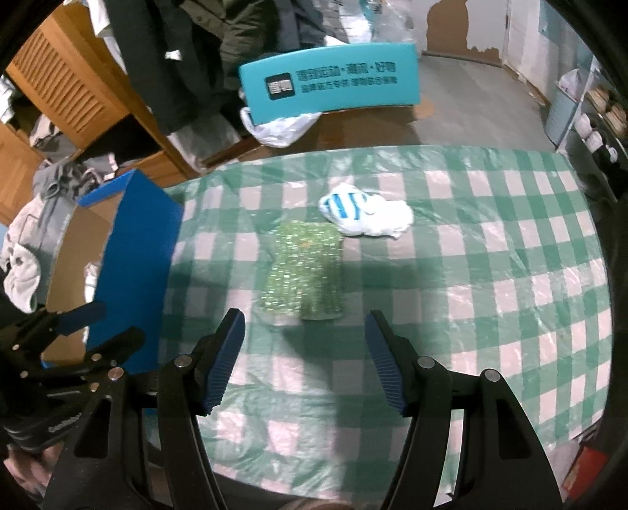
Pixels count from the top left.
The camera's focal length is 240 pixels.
Find the worktop. Give the pixel, then the depth in centimetres. Return JSON.
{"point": [491, 274], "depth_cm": 20.5}
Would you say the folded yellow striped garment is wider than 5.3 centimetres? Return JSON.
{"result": null}
